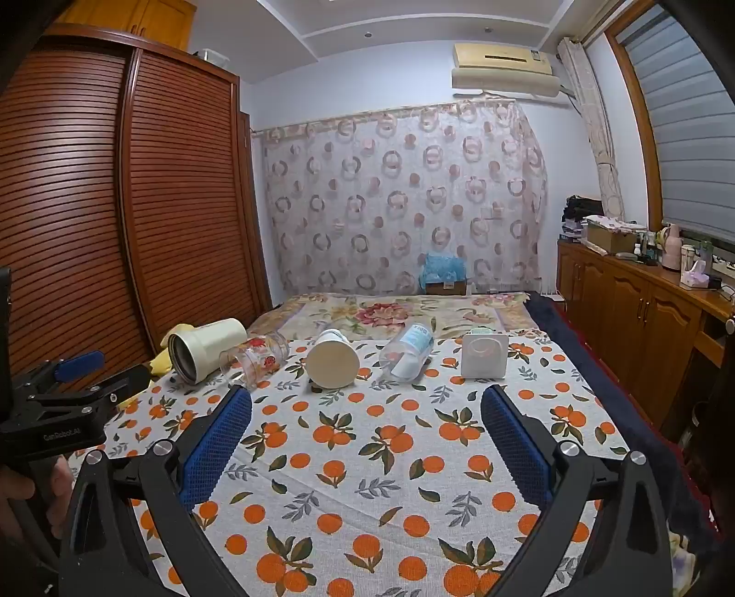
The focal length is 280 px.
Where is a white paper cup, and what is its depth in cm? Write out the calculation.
Pixel: (333, 361)
Edges: (308, 376), (352, 347)
Span in the image = sqrt((352 - 308)^2 + (376 - 347)^2) = 53 px
Actual span: about 7.0 cm
Depth = focal length * actual span / span in the image = 280 * 7.0 / 53 = 37.0 cm
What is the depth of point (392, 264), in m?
2.244
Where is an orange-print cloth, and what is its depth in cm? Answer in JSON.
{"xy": [376, 486], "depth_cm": 21.5}
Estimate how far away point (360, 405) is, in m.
0.331
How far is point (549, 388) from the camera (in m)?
0.300
